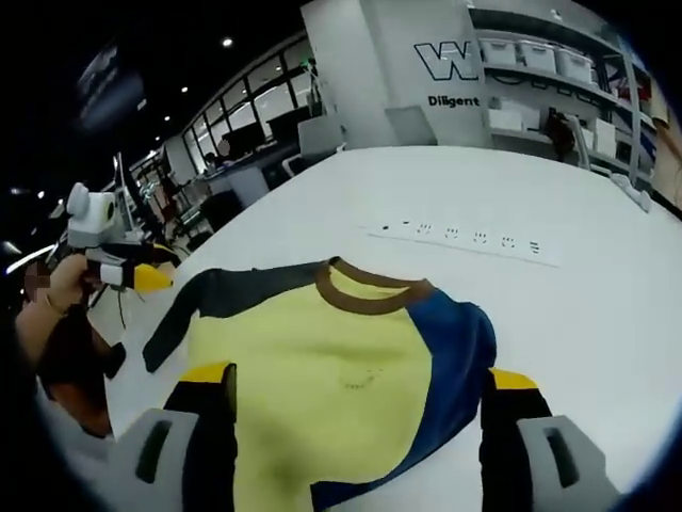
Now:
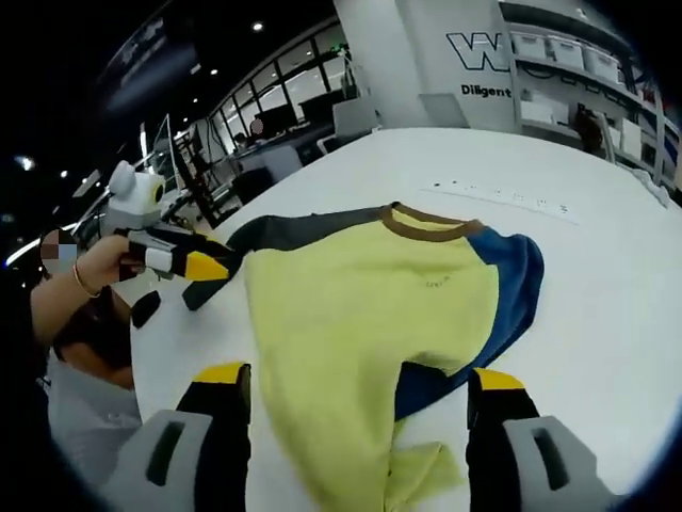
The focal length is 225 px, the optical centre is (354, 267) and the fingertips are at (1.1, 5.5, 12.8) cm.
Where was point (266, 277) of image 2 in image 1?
[206, 350]
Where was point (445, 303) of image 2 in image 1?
[370, 405]
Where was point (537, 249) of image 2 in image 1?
[490, 326]
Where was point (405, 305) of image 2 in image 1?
[329, 402]
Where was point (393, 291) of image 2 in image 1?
[321, 384]
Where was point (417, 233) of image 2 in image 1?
[352, 302]
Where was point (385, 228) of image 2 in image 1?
[318, 295]
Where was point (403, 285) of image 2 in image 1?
[331, 376]
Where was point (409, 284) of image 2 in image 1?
[338, 375]
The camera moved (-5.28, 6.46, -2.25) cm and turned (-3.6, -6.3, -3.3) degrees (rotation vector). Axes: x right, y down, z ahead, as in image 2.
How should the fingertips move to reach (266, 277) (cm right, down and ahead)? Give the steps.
In image 1: (206, 350)
Lens distortion: too large to triangulate
Depth by eye ≈ 27.1 cm
Right of the camera ≈ -11.1 cm
Down from the camera ≈ 1.4 cm
From the fingertips = (right, down, depth) − fingertips = (-11.1, 1.4, 27.1) − (1.1, 5.5, 12.8) = (-12.2, -4.1, 14.3) cm
Would the fingertips close on that exact spot? no
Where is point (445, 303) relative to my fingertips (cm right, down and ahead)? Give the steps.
In image 1: (370, 405)
Lens distortion: too large to triangulate
Depth by eye ≈ 16.8 cm
Right of the camera ≈ 7.3 cm
Down from the camera ≈ 2.9 cm
From the fingertips = (right, down, depth) − fingertips = (7.3, 2.9, 16.8) − (1.1, 5.5, 12.8) = (6.2, -2.6, 4.0) cm
Would the fingertips close on that exact spot? no
